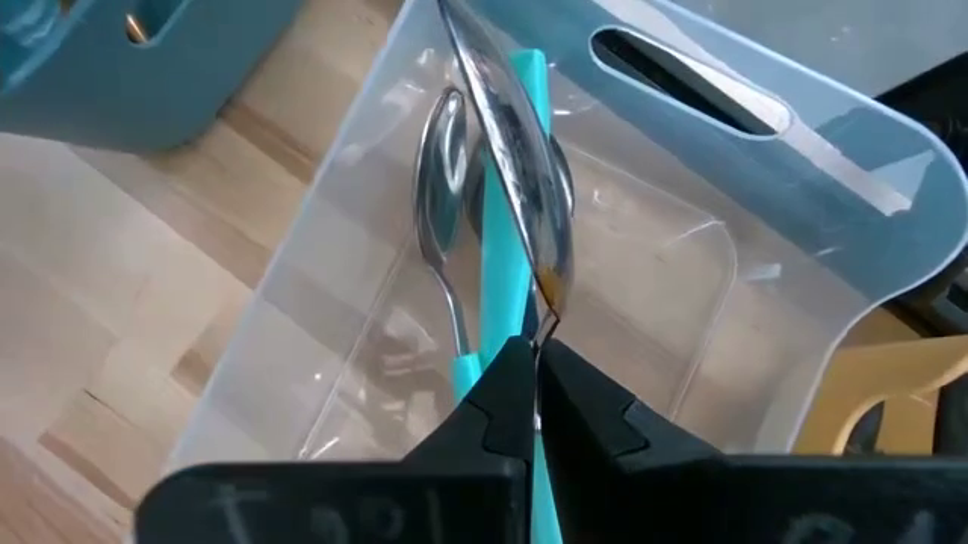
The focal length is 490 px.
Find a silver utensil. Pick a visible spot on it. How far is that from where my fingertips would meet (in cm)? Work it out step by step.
Where the fingertips would meet: at (541, 354), depth ≈ 10.9 cm
Silver utensil: at (442, 150), depth ≈ 15.1 cm
Forward = object depth - fingertip depth = 15.1 - 10.9 = 4.2 cm
Right of the fingertips ≈ -2.6 cm
Down from the fingertips ≈ -5.6 cm
Distance = √(forward² + right² + down²) = √(4.2² + (-2.6)² + (-5.6)²) = 7.5 cm
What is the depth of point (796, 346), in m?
0.18
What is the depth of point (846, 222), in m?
0.17
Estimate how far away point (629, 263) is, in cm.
18.9
